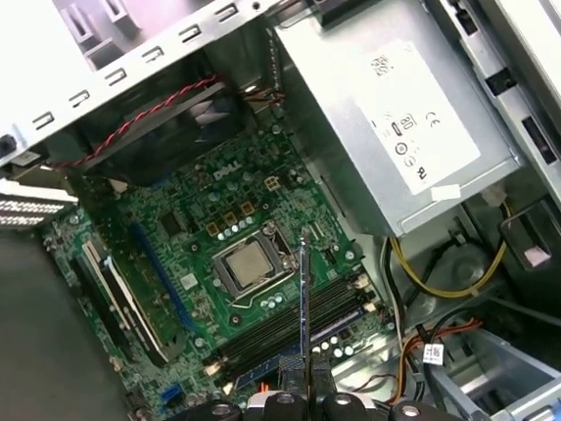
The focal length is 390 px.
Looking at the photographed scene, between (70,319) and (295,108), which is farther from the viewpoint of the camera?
(70,319)

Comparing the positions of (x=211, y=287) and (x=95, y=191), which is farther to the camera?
(x=211, y=287)

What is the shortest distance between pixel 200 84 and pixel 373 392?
30.5 centimetres

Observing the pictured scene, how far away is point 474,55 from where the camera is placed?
0.658 ft

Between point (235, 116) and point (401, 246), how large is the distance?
0.193 metres

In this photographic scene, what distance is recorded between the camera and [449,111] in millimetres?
209

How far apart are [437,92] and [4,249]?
338 mm

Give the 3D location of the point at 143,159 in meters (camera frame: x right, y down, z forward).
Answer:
(-0.086, -0.032, 0.245)

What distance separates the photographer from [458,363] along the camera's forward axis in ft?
1.133

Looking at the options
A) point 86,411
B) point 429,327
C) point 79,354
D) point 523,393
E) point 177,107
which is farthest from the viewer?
point 429,327

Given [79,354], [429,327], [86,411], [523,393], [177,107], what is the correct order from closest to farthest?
1. [177,107]
2. [523,393]
3. [86,411]
4. [79,354]
5. [429,327]

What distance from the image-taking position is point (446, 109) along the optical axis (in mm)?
209

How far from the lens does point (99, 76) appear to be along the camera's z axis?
201mm

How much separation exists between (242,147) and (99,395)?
0.244 m

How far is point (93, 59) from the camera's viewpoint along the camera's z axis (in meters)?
0.342

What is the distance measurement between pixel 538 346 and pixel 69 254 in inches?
14.99

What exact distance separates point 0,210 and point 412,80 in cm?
29.3

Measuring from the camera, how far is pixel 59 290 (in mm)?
343

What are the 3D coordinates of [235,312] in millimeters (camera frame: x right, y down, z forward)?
(-40, 92, 347)

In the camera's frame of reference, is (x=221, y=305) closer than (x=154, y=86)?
No

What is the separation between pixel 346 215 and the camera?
35.0 centimetres

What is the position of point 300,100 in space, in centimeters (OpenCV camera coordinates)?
(1.3, -7.3, 25.8)

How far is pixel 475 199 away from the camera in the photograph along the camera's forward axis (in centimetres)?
31.9
